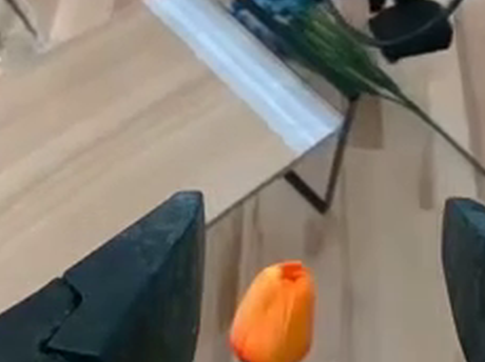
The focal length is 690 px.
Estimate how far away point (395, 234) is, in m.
0.626
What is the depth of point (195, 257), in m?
0.093
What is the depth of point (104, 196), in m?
0.465
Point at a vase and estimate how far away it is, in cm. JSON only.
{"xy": [7, 45], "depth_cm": 70.9}
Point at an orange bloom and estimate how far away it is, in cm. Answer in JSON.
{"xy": [275, 314], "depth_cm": 26.8}
